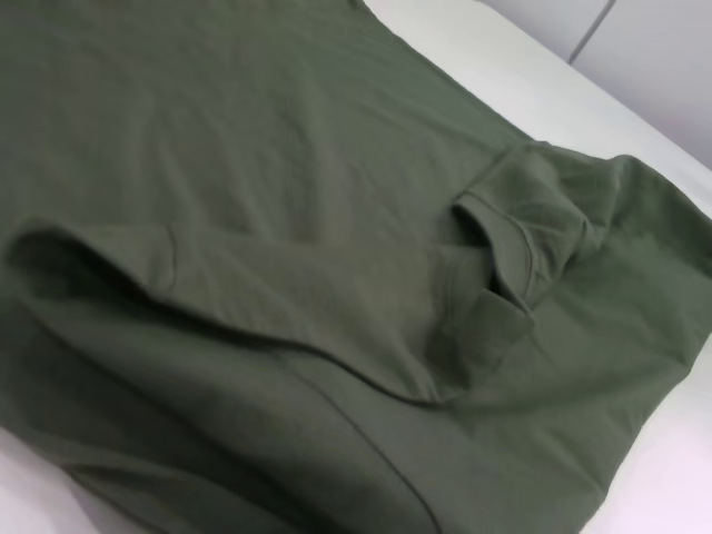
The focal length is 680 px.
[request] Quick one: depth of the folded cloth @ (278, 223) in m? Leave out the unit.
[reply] 0.342
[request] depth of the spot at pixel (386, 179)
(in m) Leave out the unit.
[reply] 0.422
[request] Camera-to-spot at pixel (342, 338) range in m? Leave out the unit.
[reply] 0.288
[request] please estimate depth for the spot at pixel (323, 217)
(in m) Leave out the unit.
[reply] 0.360
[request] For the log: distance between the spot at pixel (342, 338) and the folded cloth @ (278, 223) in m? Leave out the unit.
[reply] 0.083
